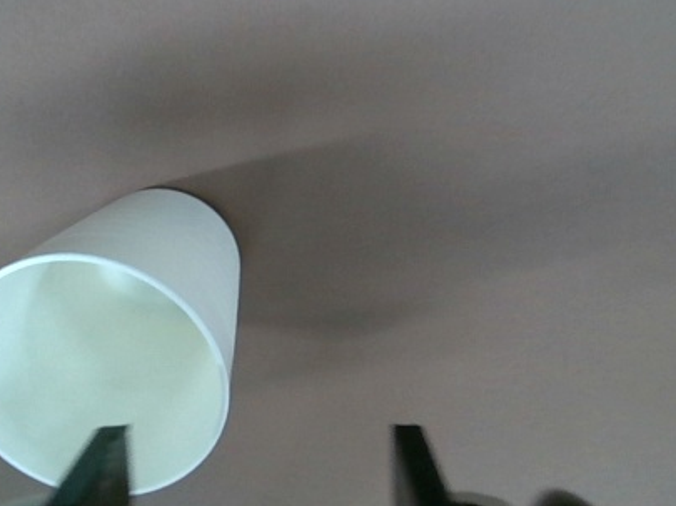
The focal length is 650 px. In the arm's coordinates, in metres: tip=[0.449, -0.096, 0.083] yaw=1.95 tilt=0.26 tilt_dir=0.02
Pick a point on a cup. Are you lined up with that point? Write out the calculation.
Cup: at (104, 329)
Going straight down, the gripper lands at: (291, 281)
Error right in the image ≈ -0.067 m
Error up in the image ≈ -0.009 m
Image right, in the arm's axes = (cos(yaw), sin(yaw)) = (cos(1.95), sin(1.95)) = (-0.370, 0.929)
Image up, in the arm's axes = (-sin(yaw), cos(yaw)) = (-0.929, -0.370)
Move = error right · image right + error up · image up = -0.067 · (-0.370, 0.929) + (-0.009) · (-0.929, -0.370) = (0.033, -0.059) m
New position = tip + move = (0.449, -0.096) + (0.033, -0.059) = (0.482, -0.155) m
Distance to move = √(0.033² + (-0.059)²) = 0.068 m
Lined up (within 0.02 m)? 0.068 ≥ 0.02, so no
